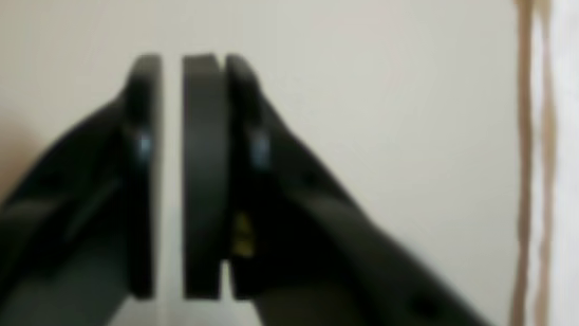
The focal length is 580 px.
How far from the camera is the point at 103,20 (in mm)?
282

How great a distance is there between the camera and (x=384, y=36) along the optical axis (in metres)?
0.23

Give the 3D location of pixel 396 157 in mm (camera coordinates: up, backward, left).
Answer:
(3, -221, -38)

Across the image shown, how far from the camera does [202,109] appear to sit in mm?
101

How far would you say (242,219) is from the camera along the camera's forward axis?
0.328 ft

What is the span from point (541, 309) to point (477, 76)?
0.08 meters

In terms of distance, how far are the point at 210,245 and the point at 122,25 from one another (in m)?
0.21

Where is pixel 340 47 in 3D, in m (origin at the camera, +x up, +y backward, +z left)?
(0.047, -0.235, -0.019)

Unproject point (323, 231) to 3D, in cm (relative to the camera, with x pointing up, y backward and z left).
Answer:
(-0.9, -7.7, -0.4)

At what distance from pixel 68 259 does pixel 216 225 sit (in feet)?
0.10

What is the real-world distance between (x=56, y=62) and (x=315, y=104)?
0.15m

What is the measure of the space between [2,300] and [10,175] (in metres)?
0.26

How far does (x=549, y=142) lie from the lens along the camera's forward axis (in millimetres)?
205

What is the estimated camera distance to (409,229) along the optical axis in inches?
8.49

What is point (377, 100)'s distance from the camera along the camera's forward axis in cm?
22.6

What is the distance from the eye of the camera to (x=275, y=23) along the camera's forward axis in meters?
0.25

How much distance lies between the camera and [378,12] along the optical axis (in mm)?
232

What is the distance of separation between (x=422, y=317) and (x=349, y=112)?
16.7cm
